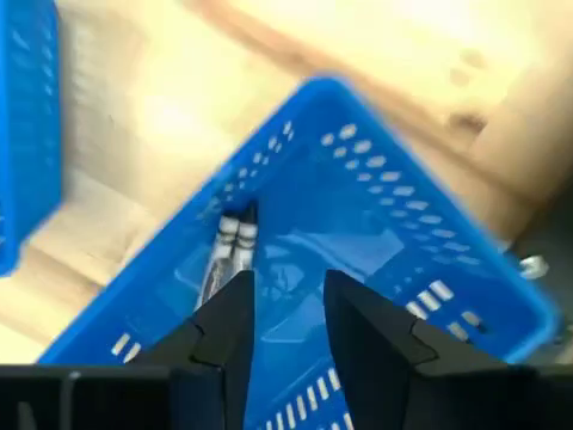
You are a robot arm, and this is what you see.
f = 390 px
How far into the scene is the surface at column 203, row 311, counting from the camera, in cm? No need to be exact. 8 cm.
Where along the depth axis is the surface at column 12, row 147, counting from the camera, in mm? 114 mm.
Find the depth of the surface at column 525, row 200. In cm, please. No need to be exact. 18 cm.
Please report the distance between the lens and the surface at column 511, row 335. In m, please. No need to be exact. 0.14 m.
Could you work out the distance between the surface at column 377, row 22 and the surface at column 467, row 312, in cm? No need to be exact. 12 cm.
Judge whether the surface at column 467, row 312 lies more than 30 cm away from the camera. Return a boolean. False
